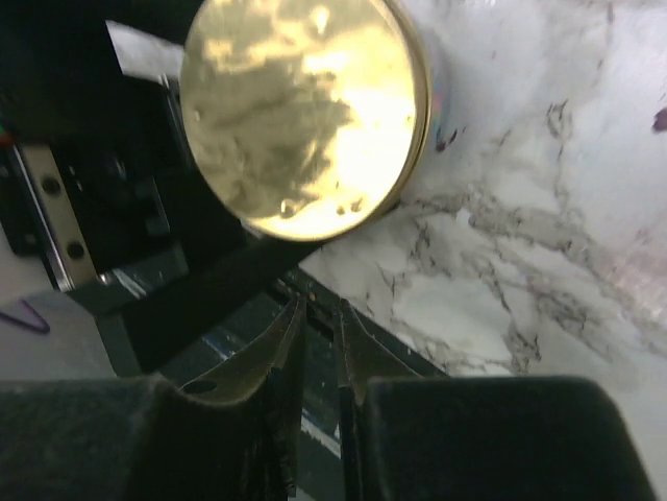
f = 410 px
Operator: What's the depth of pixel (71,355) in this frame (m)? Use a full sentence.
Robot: The camera is separated from pixel (71,355) by 0.359 meters.
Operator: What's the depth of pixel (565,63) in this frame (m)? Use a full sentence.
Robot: The camera is separated from pixel (565,63) by 0.144 meters.
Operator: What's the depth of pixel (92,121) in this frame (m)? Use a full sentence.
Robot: The camera is separated from pixel (92,121) by 0.130 meters.
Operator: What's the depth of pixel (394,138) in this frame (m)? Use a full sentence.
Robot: The camera is separated from pixel (394,138) by 0.113 meters.
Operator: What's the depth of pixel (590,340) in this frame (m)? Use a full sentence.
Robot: The camera is separated from pixel (590,340) by 0.172 meters.
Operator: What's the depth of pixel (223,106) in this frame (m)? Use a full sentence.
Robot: The camera is separated from pixel (223,106) by 0.133 meters.
